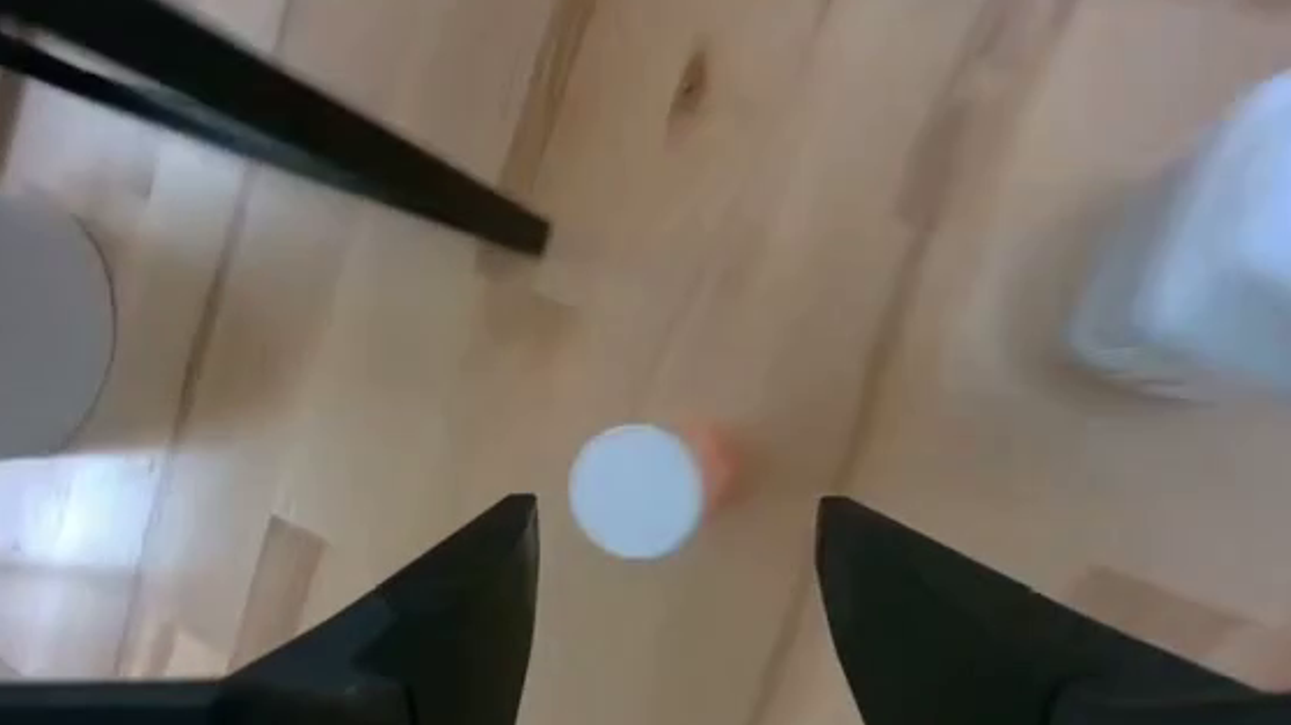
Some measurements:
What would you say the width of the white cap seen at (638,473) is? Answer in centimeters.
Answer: 2.6 centimetres
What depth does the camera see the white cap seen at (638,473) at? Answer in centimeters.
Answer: 14.5 centimetres
